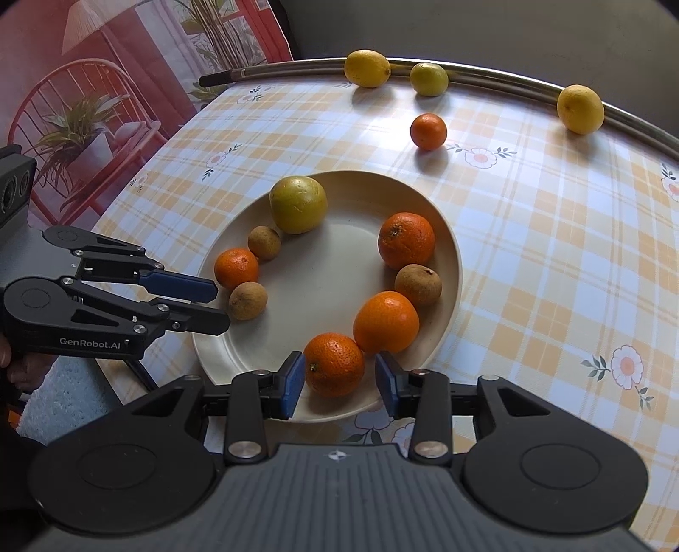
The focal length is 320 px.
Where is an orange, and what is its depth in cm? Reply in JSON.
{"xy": [334, 364], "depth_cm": 14.3}
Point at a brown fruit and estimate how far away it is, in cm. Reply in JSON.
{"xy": [247, 300], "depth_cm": 21.7}
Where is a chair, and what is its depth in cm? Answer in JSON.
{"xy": [106, 173], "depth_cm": 66.6}
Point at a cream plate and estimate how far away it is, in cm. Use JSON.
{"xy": [323, 297], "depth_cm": 22.7}
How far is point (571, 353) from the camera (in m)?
0.16
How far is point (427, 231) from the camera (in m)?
0.20
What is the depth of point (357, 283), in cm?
22.4
